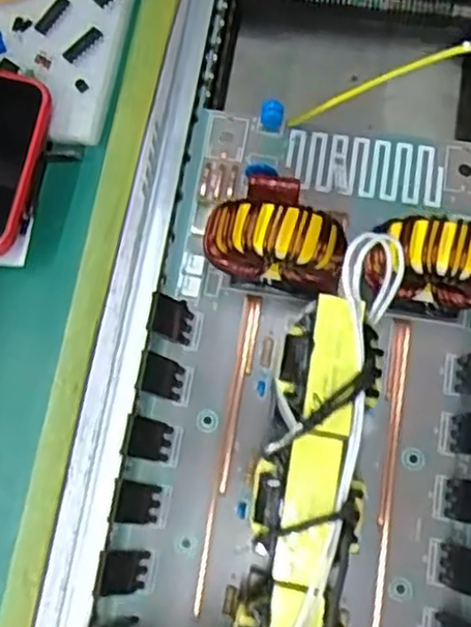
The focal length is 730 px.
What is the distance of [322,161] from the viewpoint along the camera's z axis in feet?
1.029

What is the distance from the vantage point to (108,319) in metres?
0.292

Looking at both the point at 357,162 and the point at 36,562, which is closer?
the point at 36,562

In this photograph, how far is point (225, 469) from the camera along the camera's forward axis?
0.951 ft

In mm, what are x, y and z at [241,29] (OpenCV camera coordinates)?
(4, -175, 440)

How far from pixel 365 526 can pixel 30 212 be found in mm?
182

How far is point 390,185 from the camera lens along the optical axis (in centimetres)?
31.2

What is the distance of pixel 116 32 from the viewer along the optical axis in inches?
12.07

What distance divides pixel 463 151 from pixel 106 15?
164mm

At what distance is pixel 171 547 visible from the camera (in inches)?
11.14

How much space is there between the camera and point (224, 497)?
287 mm

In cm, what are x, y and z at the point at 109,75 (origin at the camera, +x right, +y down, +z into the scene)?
(-5.4, -10.2, 30.4)

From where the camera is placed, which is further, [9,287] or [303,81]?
[303,81]

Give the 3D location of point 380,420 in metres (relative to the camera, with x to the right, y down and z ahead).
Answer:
(0.056, 0.041, 0.293)

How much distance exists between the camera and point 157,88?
0.315 metres

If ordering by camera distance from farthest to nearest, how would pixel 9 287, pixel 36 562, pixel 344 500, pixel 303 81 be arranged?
pixel 303 81, pixel 9 287, pixel 36 562, pixel 344 500

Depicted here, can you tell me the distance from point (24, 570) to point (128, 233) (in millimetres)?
132

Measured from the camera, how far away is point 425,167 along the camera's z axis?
314mm

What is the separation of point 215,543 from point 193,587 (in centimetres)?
1.7

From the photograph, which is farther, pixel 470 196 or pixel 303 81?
pixel 303 81

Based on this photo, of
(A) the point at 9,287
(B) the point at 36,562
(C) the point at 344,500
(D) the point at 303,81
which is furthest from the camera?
(D) the point at 303,81

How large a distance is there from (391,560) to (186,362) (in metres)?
0.106

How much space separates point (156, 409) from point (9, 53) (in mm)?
167
